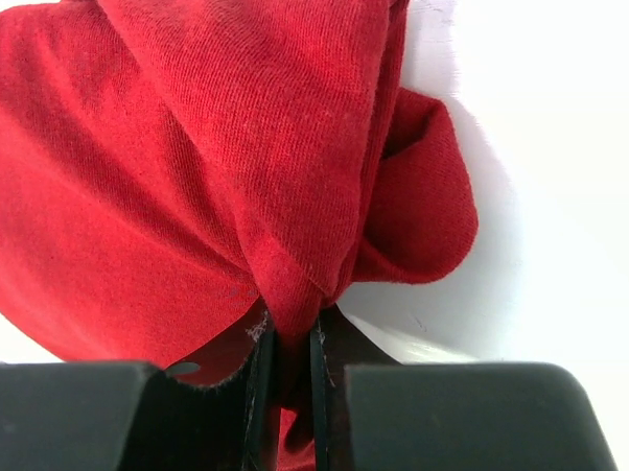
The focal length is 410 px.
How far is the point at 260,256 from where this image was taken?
0.11 meters

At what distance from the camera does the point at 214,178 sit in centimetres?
12.0

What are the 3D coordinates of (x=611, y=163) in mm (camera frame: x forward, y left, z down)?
(81, -59, -14)

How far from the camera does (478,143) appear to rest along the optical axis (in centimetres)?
9.3

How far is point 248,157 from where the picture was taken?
9.8cm

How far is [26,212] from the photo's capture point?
18.0 cm

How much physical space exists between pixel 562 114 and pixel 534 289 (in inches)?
1.69

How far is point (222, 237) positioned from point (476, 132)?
0.252 feet

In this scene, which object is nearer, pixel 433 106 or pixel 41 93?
pixel 433 106

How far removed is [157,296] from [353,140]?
0.339 feet

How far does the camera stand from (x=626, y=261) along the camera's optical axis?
88 millimetres

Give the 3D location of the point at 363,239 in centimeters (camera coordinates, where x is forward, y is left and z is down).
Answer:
(11.2, -1.3, 0.1)

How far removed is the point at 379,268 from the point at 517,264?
0.03 m

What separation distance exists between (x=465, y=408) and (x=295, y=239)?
70 millimetres

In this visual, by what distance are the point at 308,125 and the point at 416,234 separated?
0.04m

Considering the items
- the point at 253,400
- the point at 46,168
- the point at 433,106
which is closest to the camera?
the point at 253,400

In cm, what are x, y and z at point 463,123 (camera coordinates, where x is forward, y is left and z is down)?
(9.3, -3.4, -2.5)

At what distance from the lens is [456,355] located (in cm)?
12.3

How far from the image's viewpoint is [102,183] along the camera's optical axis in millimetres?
137

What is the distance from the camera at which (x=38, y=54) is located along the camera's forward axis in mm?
134

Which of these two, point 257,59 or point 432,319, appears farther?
point 432,319

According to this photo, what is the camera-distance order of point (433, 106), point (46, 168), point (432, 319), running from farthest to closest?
point (46, 168), point (432, 319), point (433, 106)

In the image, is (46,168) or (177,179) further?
(46,168)
